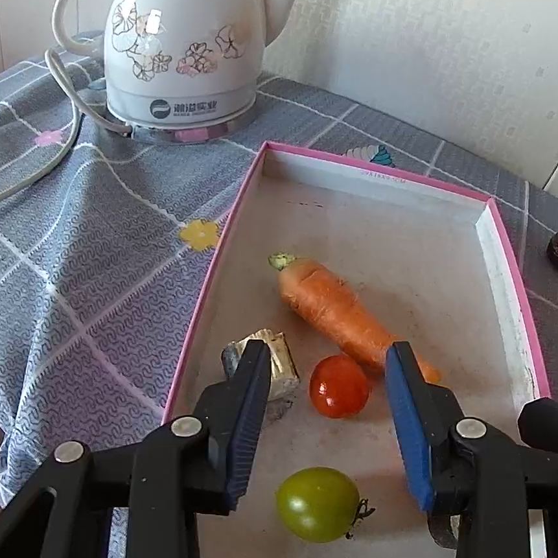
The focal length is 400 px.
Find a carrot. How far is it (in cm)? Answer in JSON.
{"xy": [323, 299], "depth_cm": 20.2}
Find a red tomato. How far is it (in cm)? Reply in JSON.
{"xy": [337, 389], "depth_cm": 17.2}
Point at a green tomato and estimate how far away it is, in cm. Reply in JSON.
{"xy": [316, 501], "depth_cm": 12.8}
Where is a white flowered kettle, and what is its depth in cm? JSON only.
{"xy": [190, 24], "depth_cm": 25.3}
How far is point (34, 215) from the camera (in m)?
0.227
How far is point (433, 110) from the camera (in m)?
0.413
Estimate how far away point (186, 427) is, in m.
0.075
